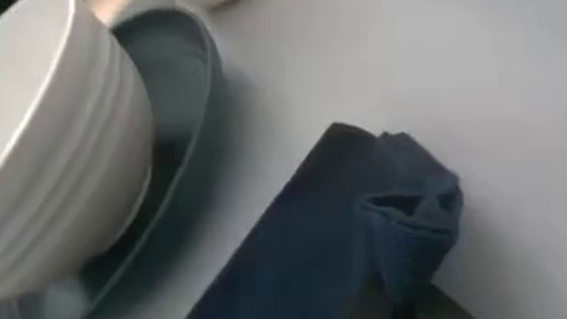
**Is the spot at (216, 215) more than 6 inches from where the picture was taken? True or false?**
True

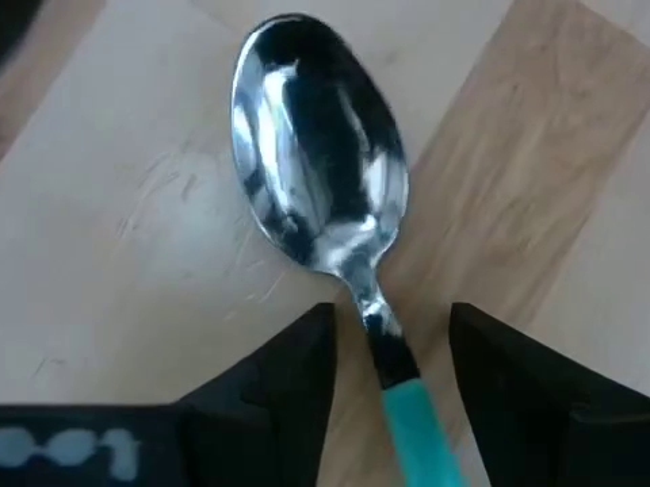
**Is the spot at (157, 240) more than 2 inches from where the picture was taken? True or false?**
True

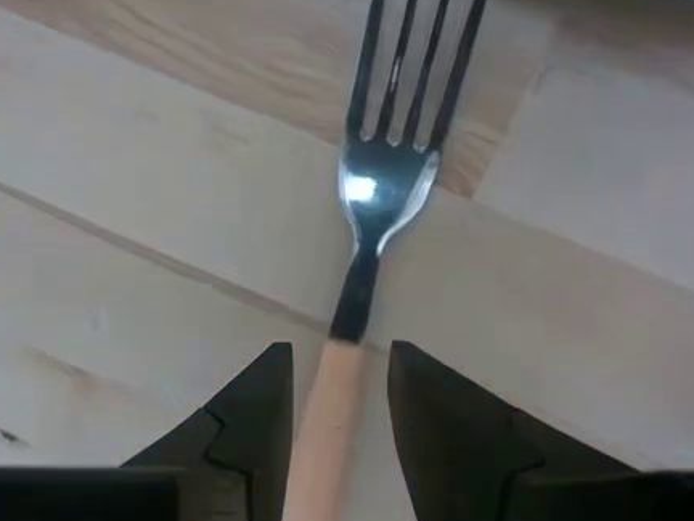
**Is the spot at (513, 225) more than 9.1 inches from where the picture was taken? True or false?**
False

